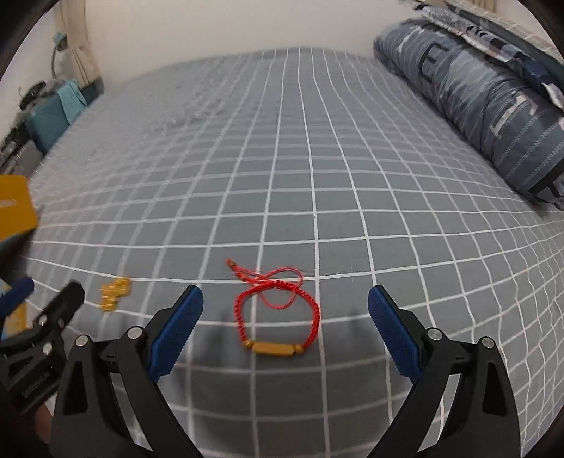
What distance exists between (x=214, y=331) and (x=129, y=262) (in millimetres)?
122

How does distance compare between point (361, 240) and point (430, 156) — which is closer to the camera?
point (361, 240)

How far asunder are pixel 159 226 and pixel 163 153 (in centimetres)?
18.4

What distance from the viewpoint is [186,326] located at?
0.284 feet

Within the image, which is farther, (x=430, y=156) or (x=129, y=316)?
(x=430, y=156)

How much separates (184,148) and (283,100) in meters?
0.272

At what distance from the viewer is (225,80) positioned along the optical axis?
22.17 inches

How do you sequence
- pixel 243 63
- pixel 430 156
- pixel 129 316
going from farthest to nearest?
pixel 243 63 > pixel 430 156 > pixel 129 316

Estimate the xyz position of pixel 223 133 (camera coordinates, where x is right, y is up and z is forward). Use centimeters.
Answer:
(-11.5, 17.1, 34.7)

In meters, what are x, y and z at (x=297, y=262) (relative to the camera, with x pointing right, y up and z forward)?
(0.008, -0.028, 0.182)

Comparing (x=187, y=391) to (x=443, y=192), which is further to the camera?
(x=443, y=192)

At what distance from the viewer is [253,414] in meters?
0.107

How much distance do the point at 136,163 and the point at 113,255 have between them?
0.656 feet

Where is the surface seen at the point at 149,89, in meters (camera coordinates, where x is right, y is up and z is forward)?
(-0.529, 0.537, 0.574)

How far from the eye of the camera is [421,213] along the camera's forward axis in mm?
219

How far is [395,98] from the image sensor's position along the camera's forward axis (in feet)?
1.641

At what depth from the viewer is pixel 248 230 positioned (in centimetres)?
20.4

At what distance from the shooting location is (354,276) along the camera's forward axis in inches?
6.83

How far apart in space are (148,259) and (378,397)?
0.767 ft

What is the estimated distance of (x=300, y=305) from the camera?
15.8 cm

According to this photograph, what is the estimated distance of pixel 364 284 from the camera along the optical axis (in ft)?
0.554

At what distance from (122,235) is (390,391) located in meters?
0.305

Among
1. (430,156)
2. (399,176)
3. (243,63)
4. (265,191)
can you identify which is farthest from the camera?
(243,63)
